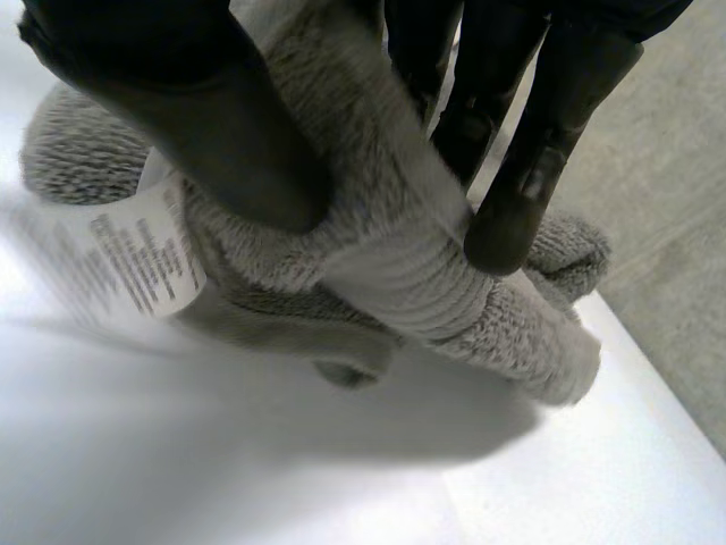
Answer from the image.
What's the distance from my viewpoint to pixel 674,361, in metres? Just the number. 0.593
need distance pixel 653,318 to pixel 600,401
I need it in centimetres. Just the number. 23.8
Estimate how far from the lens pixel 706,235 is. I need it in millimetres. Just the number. 588
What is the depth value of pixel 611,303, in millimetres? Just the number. 656
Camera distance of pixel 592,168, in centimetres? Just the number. 70.6
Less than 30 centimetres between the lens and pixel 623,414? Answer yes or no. no
